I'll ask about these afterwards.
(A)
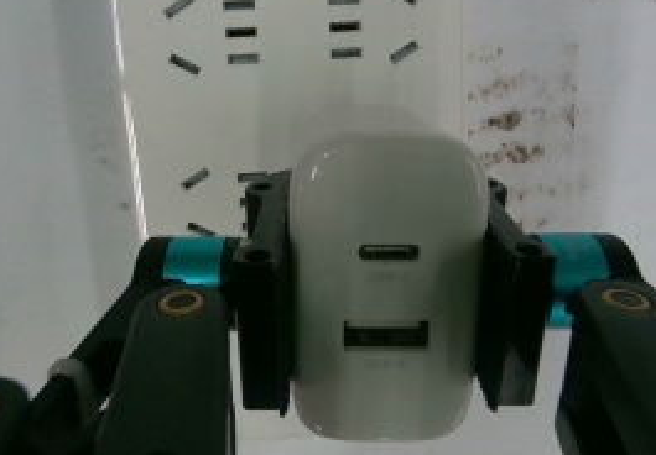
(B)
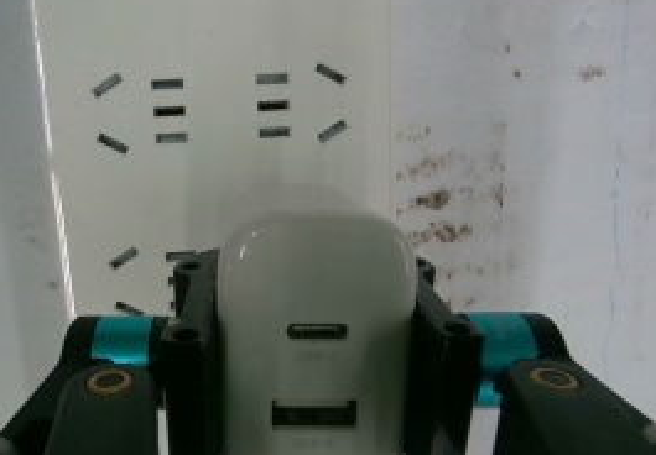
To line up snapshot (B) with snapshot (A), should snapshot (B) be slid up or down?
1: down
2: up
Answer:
2: up
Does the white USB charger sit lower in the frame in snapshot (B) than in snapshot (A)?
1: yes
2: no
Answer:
1: yes
